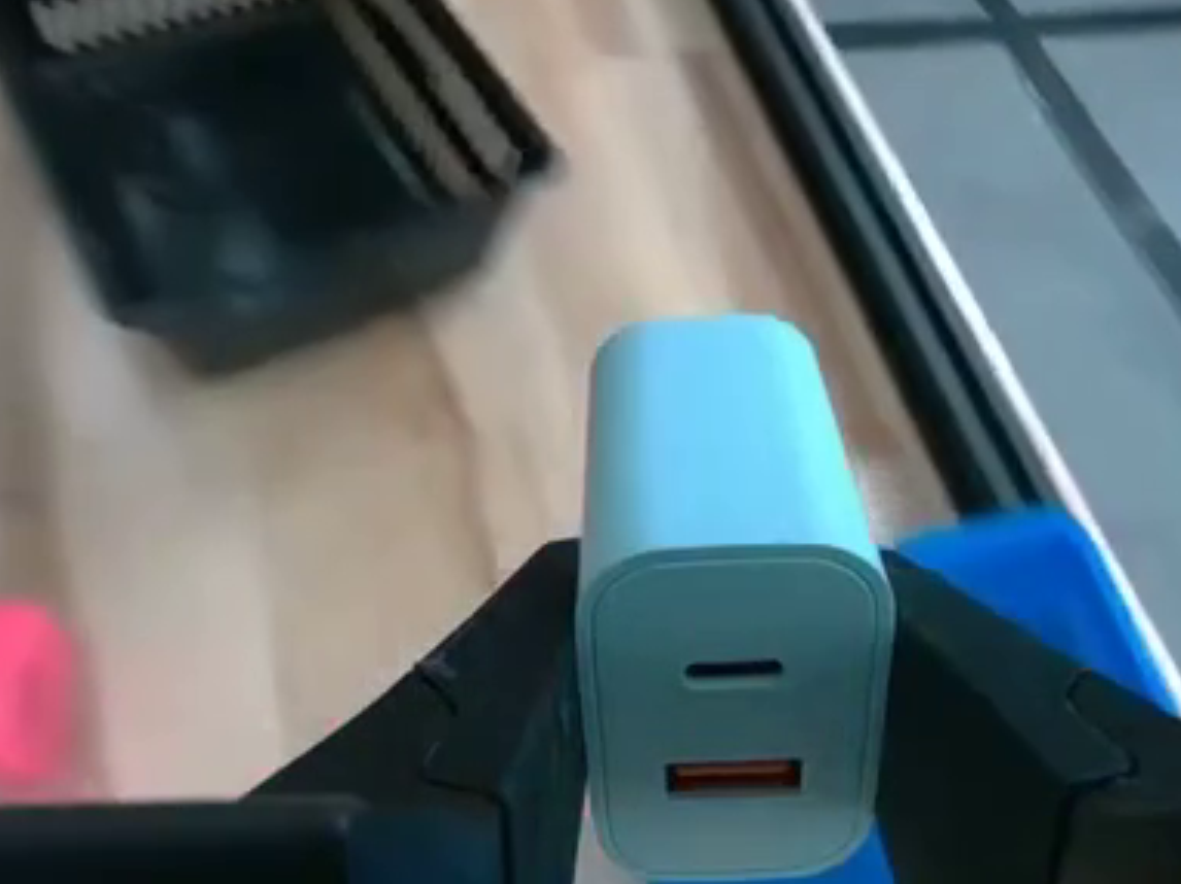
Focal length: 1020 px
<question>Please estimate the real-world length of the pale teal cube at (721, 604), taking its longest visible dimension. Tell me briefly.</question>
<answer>The span of the pale teal cube at (721, 604) along its longest direction is 2.2 inches.</answer>
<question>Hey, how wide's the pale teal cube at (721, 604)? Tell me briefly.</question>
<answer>For the pale teal cube at (721, 604), the width is 1.0 inches.</answer>
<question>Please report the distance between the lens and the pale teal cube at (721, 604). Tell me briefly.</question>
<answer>In camera coordinates, the pale teal cube at (721, 604) has a depth of 3.2 inches.</answer>
